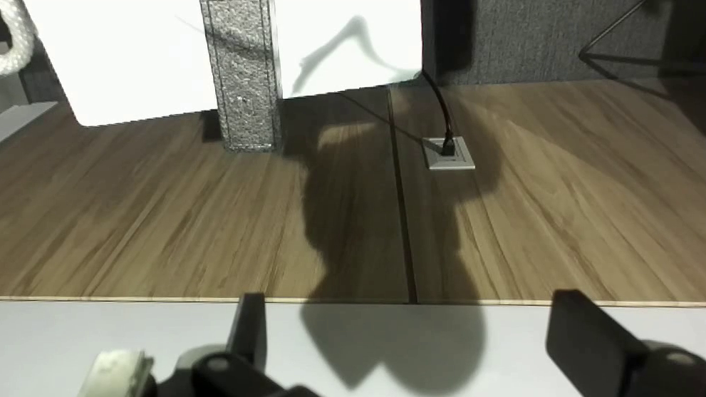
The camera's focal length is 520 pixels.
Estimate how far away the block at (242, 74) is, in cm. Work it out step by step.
Real size ≈ 4.8 cm
Edge pixels: (214, 78), (275, 71)
Size in the image = √((275 − 214)² + (78 − 71)²) = 61 px
Depth = focal length × real size ÷ size in the image = 520 × 4.8 ÷ 61 = 40.9 cm
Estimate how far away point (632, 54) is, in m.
1.288
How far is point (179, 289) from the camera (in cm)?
70.7
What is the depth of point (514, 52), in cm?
131.6
